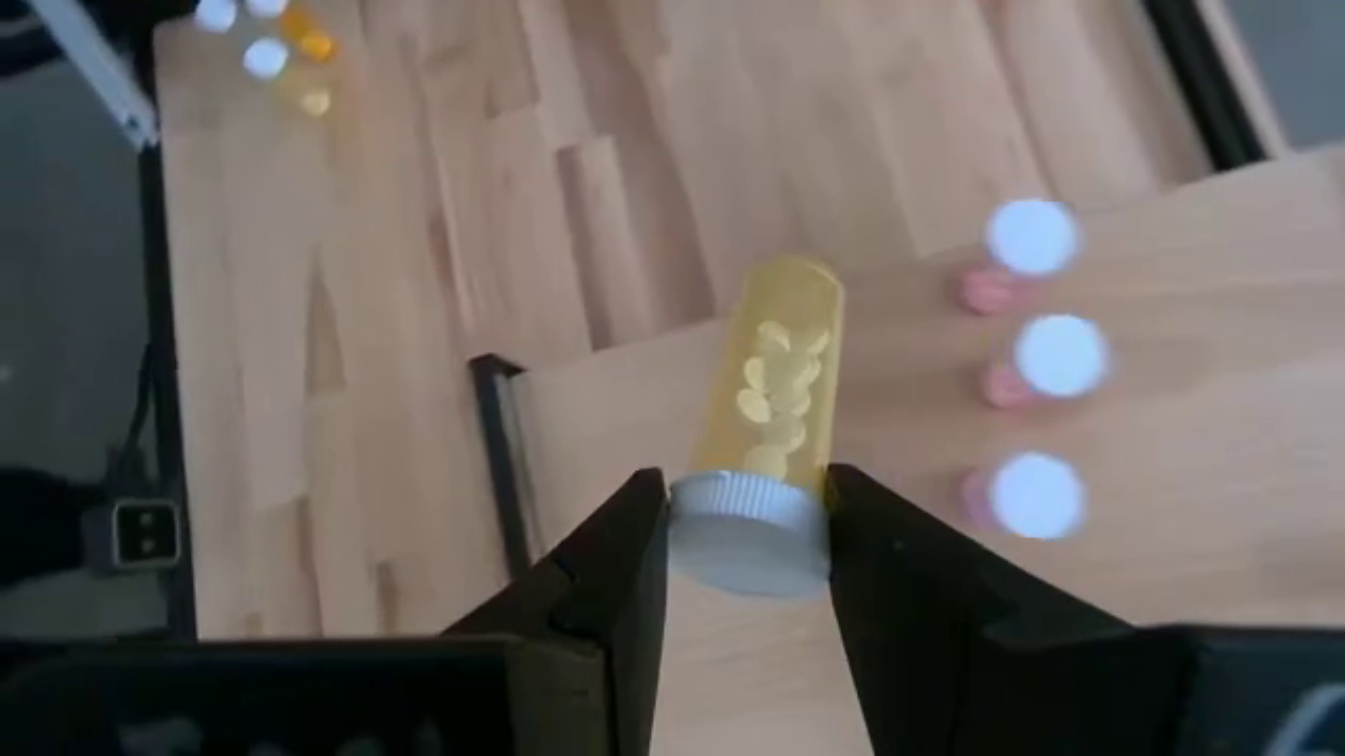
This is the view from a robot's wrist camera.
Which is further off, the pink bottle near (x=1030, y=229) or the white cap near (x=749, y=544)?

the pink bottle

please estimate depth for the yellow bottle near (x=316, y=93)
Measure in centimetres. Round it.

about 53 centimetres

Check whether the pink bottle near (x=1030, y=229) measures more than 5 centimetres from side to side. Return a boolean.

false

